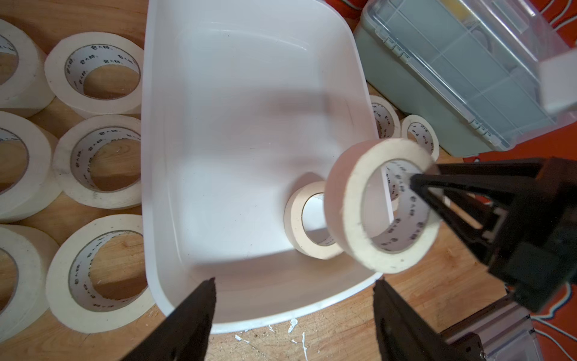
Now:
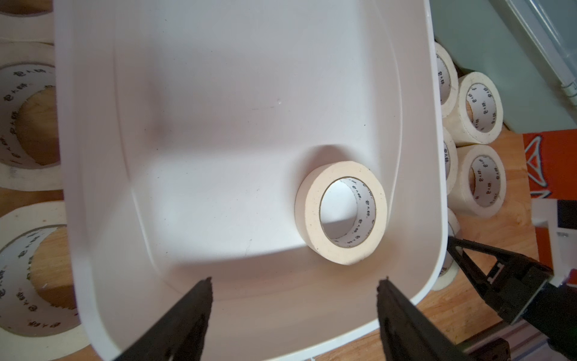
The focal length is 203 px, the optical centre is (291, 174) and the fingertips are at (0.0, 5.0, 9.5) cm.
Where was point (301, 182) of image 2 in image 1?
[287, 200]
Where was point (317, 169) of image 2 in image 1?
[298, 190]
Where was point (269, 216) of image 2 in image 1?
[264, 227]
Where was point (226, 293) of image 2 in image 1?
[233, 285]
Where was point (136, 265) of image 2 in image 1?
[173, 258]
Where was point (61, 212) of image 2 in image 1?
[123, 221]
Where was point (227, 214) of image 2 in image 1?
[233, 225]
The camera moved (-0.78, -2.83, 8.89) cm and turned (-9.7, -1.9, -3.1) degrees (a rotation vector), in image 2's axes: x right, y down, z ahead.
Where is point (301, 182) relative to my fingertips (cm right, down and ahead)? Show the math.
Same point in image 1: (287, 200)
Lens distortion: small, but non-square pixels can throw off triangulation
Depth ≈ 26.5 cm
Right of the camera = (x - centre x) * depth / focal length = (301 - 291) * 26.5 / 203 = 1.3 cm
Down from the camera = (y - centre y) * depth / focal length = (182 - 174) * 26.5 / 203 = 1.0 cm
Offset = (right, down, depth) - fingertips = (1.3, 1.0, 26.5) - (0.0, 5.0, 9.5) = (1.3, -4.0, 17.0) cm
Between the fingers? no
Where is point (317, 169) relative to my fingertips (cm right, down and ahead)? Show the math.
Same point in image 1: (298, 190)
Lens distortion: small, but non-square pixels can throw off triangulation
Depth ≈ 25.7 cm
Right of the camera = (x - centre x) * depth / focal length = (317 - 291) * 25.7 / 203 = 3.3 cm
Down from the camera = (y - centre y) * depth / focal length = (169 - 174) * 25.7 / 203 = -0.6 cm
Offset = (right, down, depth) - fingertips = (3.3, -0.6, 25.7) - (0.0, 5.0, 9.5) = (3.3, -5.6, 16.2) cm
Between the fingers? no
